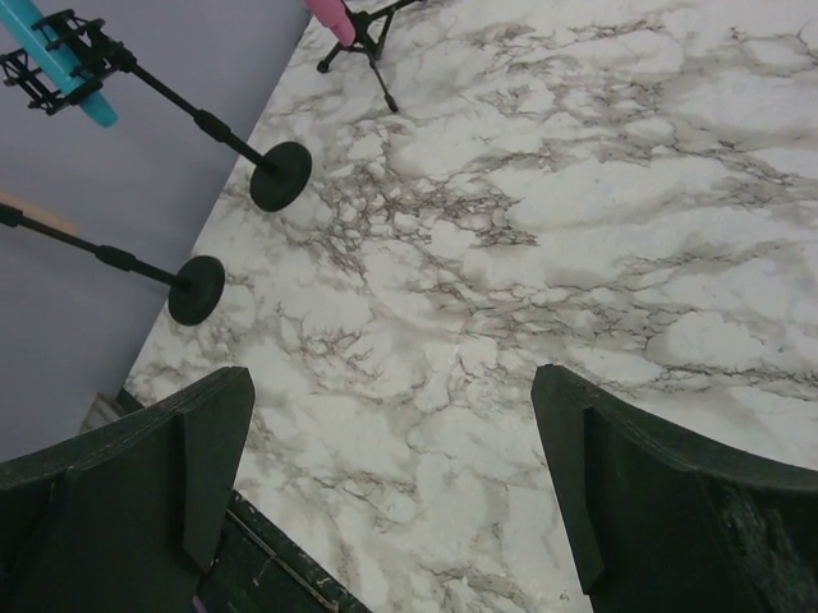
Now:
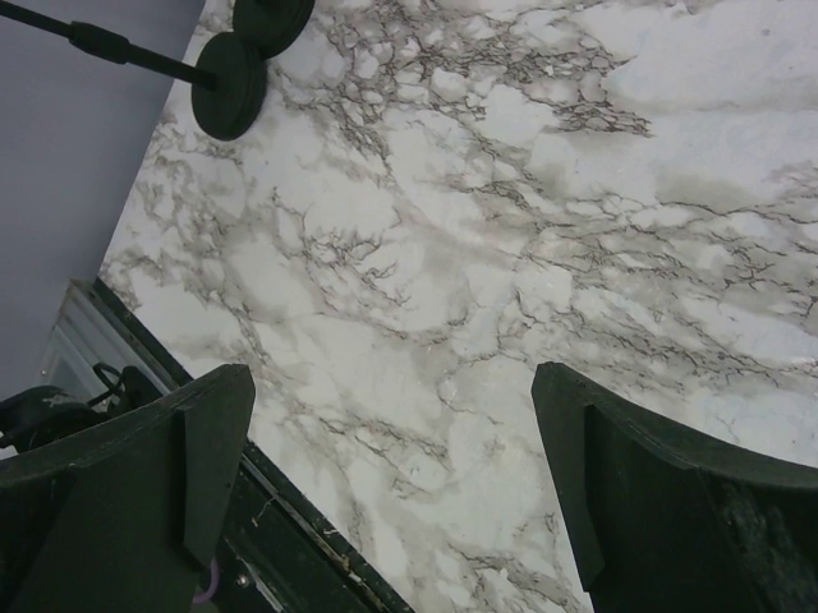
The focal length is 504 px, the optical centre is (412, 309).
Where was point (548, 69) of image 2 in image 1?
[471, 208]
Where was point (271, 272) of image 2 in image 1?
[275, 366]
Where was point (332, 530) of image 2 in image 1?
[325, 578]
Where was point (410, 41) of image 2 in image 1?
[378, 196]
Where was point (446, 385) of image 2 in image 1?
[413, 434]
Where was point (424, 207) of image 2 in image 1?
[392, 306]
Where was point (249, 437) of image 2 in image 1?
[252, 503]
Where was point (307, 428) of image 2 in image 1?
[303, 488]
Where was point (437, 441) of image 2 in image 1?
[408, 480]
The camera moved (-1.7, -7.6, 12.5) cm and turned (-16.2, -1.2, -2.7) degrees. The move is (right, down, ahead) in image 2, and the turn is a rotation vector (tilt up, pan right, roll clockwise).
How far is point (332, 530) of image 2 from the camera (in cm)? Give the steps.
Same point in image 1: (325, 578)
Lens distortion: small
With the camera's turn undone = (325, 578) rotated by (16.2, 1.2, 2.7) degrees = (336, 411)
Shift in y = 411 - 530 = -119 px
Pixels from centre = 411 - 309 = 102 px
Depth = (focal length * move down - pixels from centre * move ahead) / shift = (504 * (-7.6) - 102 * 12.5) / (-119) = (-3830.4 - 1275) / (-119) = -5105.4 / (-119) = 42.9 cm
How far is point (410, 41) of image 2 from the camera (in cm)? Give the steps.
Same point in image 1: (378, 196)
Lens distortion: small
With the camera's turn undone = (378, 196) rotated by (16.2, 1.2, 2.7) degrees = (395, 30)
Shift in x = 395 - 410 = -15 px
Pixels from centre = 395 - 412 = -17 px
Depth = (focal length * move right - pixels from centre * move ahead) / shift = (504 * (-1.7) - (-17) * 12.5) / (-15) = (-856.8 - (-212.5)) / (-15) = -644.3 / (-15) = 43.0 cm
